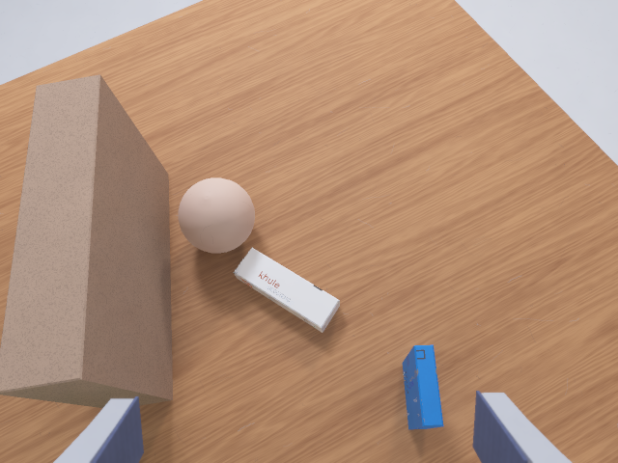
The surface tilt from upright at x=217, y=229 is 41°.
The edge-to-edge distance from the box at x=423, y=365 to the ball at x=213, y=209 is 14.1 cm.
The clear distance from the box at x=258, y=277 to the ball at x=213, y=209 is 0.7 cm.
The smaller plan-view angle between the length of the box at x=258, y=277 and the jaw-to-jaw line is 34°.
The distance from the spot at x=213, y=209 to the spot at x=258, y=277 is 6.0 cm.
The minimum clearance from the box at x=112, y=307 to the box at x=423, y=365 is 16.0 cm.
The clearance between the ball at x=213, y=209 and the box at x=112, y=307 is 1.8 cm.
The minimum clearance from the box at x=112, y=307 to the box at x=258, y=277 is 5.2 cm.
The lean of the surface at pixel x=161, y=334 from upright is 0°.
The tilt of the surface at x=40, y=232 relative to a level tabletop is 0°.
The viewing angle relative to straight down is 25°.
